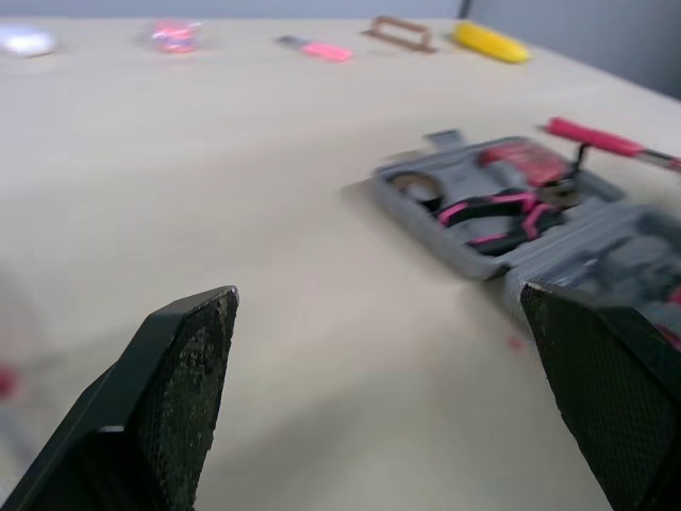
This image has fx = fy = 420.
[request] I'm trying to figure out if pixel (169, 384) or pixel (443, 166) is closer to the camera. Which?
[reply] pixel (169, 384)
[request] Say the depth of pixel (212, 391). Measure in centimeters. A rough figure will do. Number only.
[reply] 8
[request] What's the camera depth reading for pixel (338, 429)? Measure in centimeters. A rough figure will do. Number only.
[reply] 17
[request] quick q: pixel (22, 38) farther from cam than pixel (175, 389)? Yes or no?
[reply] yes
